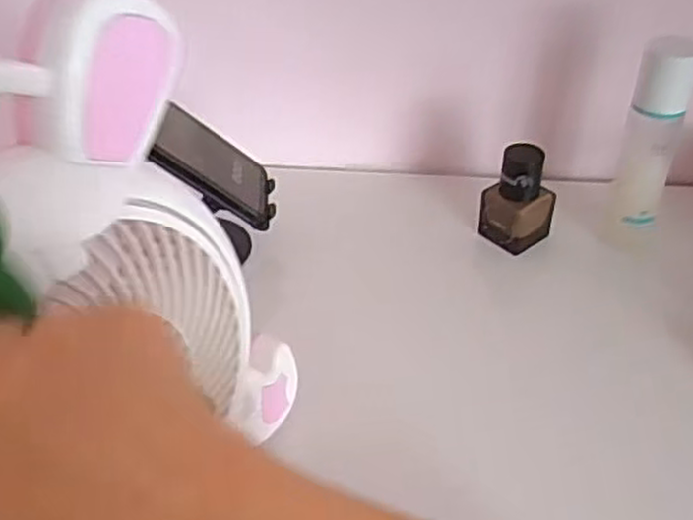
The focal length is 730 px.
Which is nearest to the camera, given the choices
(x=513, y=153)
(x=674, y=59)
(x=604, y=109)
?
(x=674, y=59)

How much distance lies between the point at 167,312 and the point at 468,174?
1.253 ft

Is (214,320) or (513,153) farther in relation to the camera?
(513,153)

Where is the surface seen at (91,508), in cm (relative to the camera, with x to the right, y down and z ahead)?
(-7.5, 7.3, 21.5)

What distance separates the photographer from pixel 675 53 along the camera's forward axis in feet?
1.68

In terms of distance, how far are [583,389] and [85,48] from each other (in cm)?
56.6

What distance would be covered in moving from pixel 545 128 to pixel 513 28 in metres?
0.10

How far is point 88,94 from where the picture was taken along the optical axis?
1.033 ft

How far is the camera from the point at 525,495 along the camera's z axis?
0.77 meters

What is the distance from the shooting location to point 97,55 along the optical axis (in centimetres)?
31.4

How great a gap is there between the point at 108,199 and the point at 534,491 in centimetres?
61.2

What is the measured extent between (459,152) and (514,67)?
0.307 ft

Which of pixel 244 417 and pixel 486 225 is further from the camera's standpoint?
pixel 486 225

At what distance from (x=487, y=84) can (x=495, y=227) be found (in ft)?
0.49

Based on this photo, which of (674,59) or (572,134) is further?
(572,134)

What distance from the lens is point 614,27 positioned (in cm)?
63.3

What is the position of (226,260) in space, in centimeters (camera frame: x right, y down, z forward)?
(-6.3, 0.1, 39.4)

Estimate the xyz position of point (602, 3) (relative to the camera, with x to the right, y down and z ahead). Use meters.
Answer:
(0.219, -0.218, 0.626)

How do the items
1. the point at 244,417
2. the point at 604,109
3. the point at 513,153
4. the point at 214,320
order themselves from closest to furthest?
the point at 214,320
the point at 244,417
the point at 513,153
the point at 604,109

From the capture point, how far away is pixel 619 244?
0.63 m

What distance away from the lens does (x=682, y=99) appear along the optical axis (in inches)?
21.07

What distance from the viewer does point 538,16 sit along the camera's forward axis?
64.0cm

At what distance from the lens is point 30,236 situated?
0.954 ft
